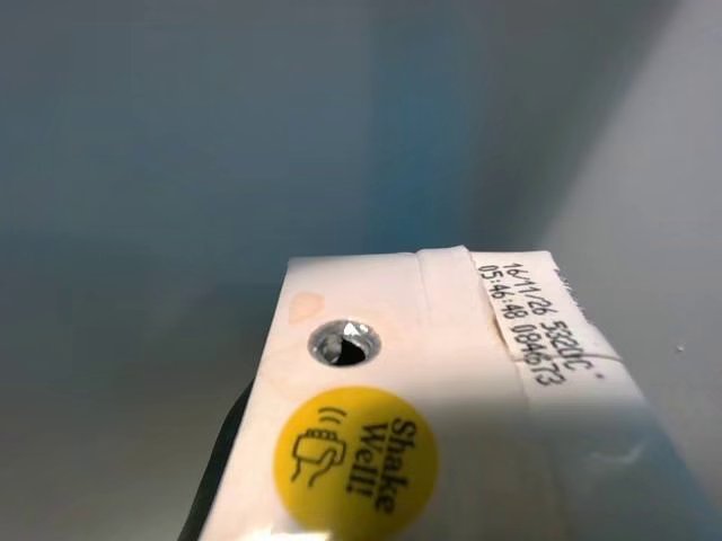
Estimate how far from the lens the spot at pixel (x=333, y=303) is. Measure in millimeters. Estimated at 71 millimeters.
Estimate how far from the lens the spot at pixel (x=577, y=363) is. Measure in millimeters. Estimated at 64 millimeters.
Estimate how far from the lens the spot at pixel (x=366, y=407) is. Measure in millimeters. Estimated at 65 millimeters.
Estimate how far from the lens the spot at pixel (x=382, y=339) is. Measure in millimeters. Estimated at 67 millimeters.
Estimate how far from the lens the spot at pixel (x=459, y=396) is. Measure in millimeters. Estimated at 64 millimeters.
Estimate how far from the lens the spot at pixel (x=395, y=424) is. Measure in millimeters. Estimated at 64 millimeters.
